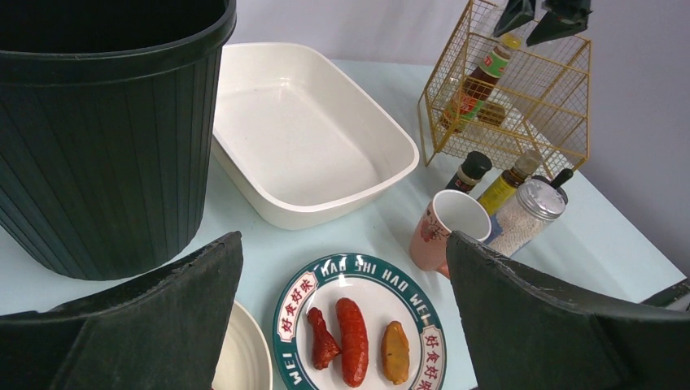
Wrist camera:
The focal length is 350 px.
1. Suppose a robot drags the spice jar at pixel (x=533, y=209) a little to the right. Relative to the image, is that away from the centre or toward the centre?
(A) toward the centre
(B) away from the centre
(B)
2. Suppose a toy car drives from the spice jar straight to the photo's right side. Does it have to cross the middle of the photo?
(A) no
(B) yes
(A)
